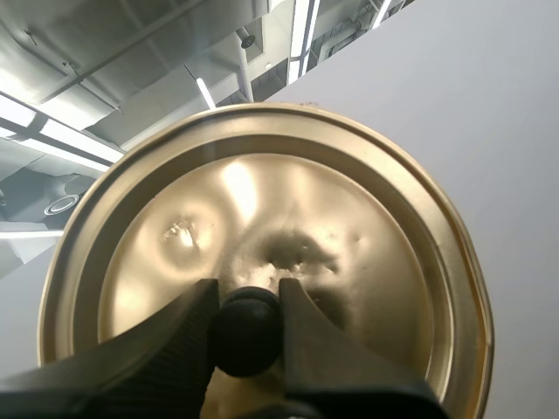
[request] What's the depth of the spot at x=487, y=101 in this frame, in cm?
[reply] roughly 44.3 centimetres
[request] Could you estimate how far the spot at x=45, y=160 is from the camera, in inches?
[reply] roughly 40.9 inches
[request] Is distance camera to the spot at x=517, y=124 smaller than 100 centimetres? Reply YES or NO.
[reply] YES
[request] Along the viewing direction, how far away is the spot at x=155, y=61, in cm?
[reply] roughly 69.9 centimetres
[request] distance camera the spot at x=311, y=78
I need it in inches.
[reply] roughly 16.9 inches
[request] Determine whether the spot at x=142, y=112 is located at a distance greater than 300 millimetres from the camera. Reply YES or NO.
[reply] YES
